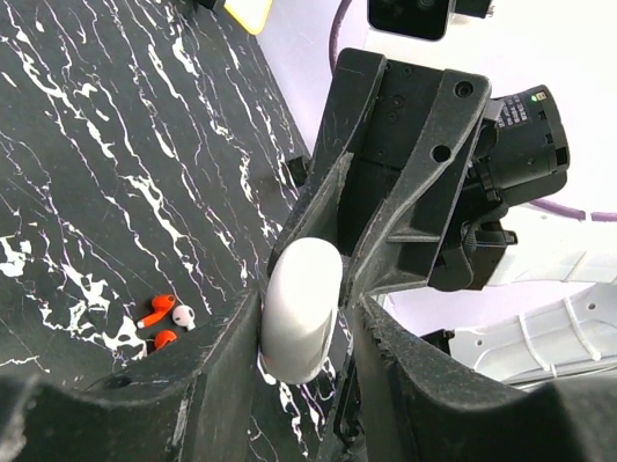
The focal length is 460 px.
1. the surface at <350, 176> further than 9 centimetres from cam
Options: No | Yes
Yes
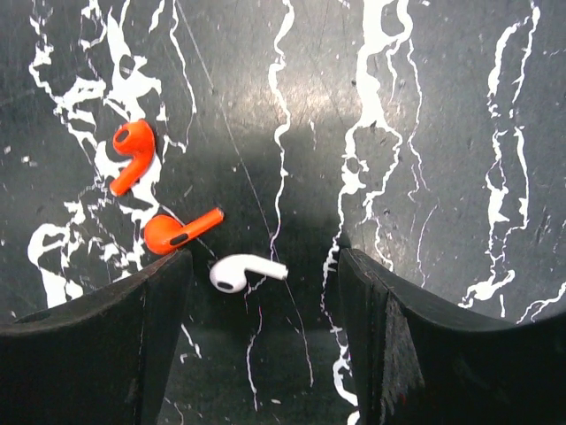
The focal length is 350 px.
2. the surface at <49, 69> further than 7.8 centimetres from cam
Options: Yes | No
Yes
